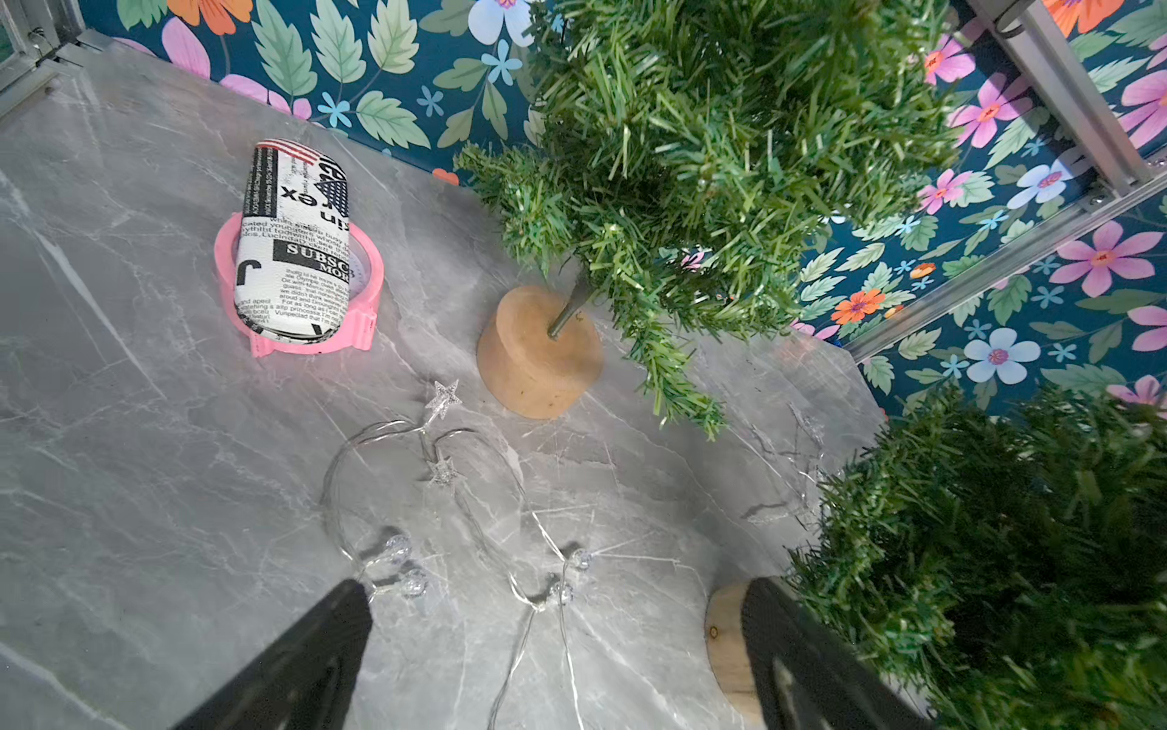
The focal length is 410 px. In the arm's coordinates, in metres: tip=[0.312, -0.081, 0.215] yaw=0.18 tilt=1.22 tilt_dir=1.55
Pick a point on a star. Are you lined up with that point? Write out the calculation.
Star: pixel (444, 399)
Going straight down, the gripper lands at: (396, 678)
Error right in the image ≈ -0.008 m (measured parallel to the ground, though from here the point appears right of the landing spot)
Error up in the image ≈ 0.173 m
Image right, in the arm's axes = (cos(yaw), sin(yaw)) = (cos(0.18), sin(0.18)) = (0.984, 0.179)
Image up, in the arm's axes = (-sin(yaw), cos(yaw)) = (-0.179, 0.984)
Move = error right · image right + error up · image up = -0.008 · (0.984, 0.179) + 0.173 · (-0.179, 0.984) = (-0.039, 0.169) m
Target = tip + move = (0.312, -0.081) + (-0.039, 0.169) = (0.273, 0.088) m
Distance to move = √((-0.039)² + 0.169²) = 0.173 m
Lined up (within 0.02 m)? 0.173 ≥ 0.02, so no
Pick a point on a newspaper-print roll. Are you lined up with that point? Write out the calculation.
Newspaper-print roll: pixel (293, 272)
Going straight down, the gripper lands at: (396, 678)
Error right in the image ≈ -0.120 m
Error up in the image ≈ 0.177 m
Image right, in the arm's axes = (cos(yaw), sin(yaw)) = (cos(0.18), sin(0.18)) = (0.984, 0.179)
Image up, in the arm's axes = (-sin(yaw), cos(yaw)) = (-0.179, 0.984)
Move = error right · image right + error up · image up = -0.120 · (0.984, 0.179) + 0.177 · (-0.179, 0.984) = (-0.150, 0.153) m
Target = tip + move = (0.312, -0.081) + (-0.150, 0.153) = (0.162, 0.072) m
Distance to move = √((-0.150)² + 0.153²) = 0.214 m
Lined up (within 0.02 m)? 0.214 ≥ 0.02, so no
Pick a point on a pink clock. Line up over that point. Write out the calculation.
Pink clock: pixel (354, 336)
Going straight down, the gripper lands at: (396, 678)
Error right in the image ≈ -0.084 m
Error up in the image ≈ 0.195 m
Image right, in the arm's axes = (cos(yaw), sin(yaw)) = (cos(0.18), sin(0.18)) = (0.984, 0.179)
Image up, in the arm's axes = (-sin(yaw), cos(yaw)) = (-0.179, 0.984)
Move = error right · image right + error up · image up = -0.084 · (0.984, 0.179) + 0.195 · (-0.179, 0.984) = (-0.118, 0.177) m
Target = tip + move = (0.312, -0.081) + (-0.118, 0.177) = (0.194, 0.096) m
Distance to move = √((-0.118)² + 0.177²) = 0.213 m
Lined up already (within 0.02 m)? 0.213 ≥ 0.02, so no
